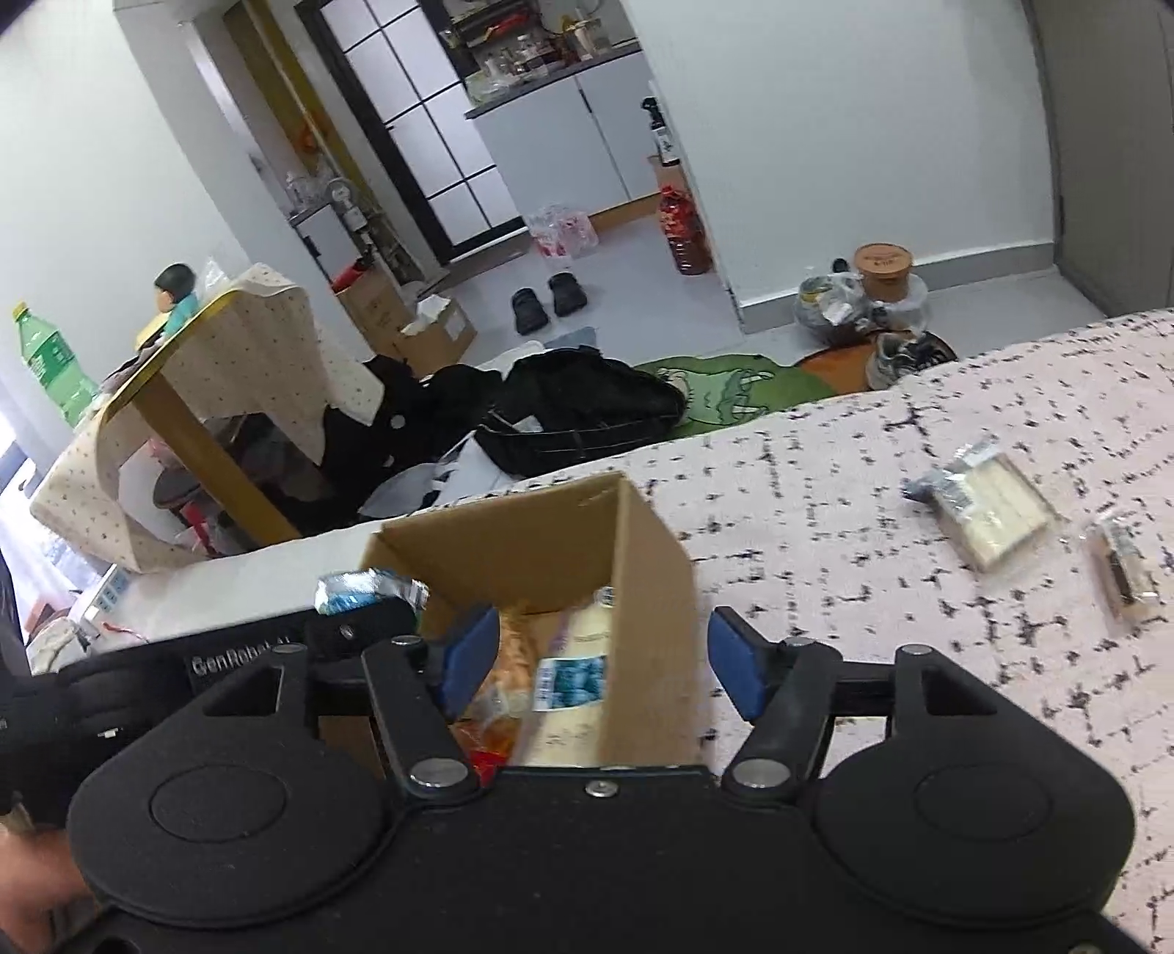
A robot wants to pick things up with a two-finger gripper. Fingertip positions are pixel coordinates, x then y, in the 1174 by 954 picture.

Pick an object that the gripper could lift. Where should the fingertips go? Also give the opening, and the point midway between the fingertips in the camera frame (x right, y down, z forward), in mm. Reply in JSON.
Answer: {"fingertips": [[960, 586], [1062, 507]], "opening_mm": 80, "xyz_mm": [211, 31, 220]}

